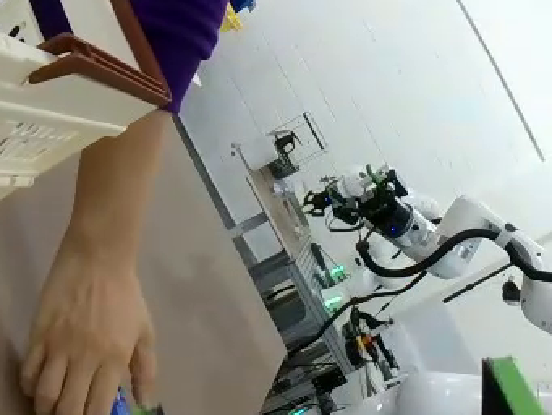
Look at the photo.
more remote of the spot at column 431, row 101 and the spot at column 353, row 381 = spot at column 431, row 101
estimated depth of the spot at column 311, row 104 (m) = 3.7
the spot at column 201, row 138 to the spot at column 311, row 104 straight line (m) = 0.8
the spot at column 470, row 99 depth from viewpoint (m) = 3.5
